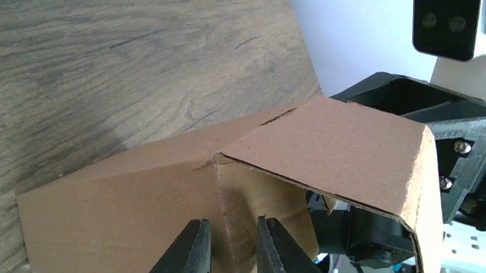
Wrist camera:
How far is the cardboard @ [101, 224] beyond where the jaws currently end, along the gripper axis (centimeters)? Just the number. 3.5
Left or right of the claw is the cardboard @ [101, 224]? left
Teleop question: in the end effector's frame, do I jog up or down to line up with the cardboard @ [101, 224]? down
